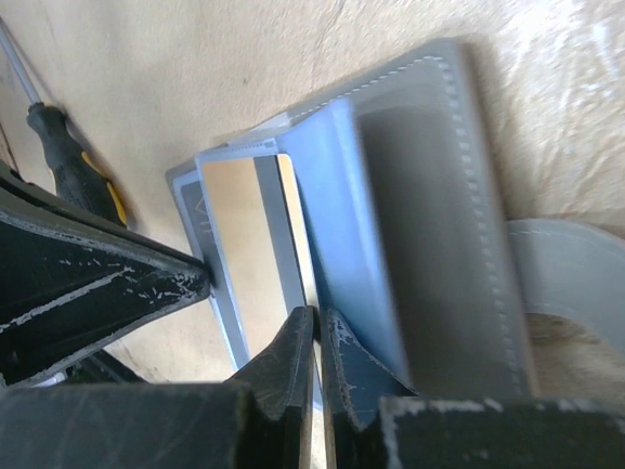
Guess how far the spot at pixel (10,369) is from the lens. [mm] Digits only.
165
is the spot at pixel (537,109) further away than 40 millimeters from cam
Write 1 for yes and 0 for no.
1
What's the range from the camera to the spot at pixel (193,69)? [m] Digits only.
0.177
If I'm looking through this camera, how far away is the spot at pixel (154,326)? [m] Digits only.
0.322
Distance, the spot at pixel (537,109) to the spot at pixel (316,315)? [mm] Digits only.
78
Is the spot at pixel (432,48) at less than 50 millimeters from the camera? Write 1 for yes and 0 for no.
0
